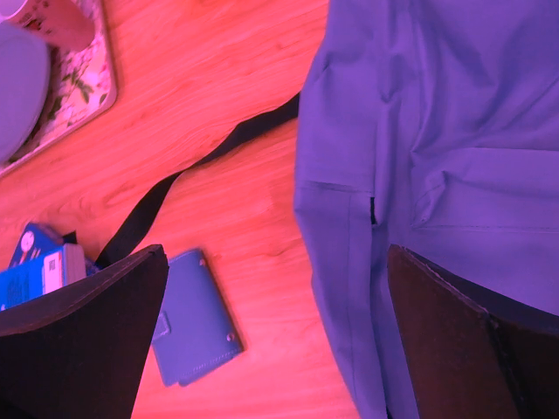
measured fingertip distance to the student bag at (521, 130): 19.7 centimetres
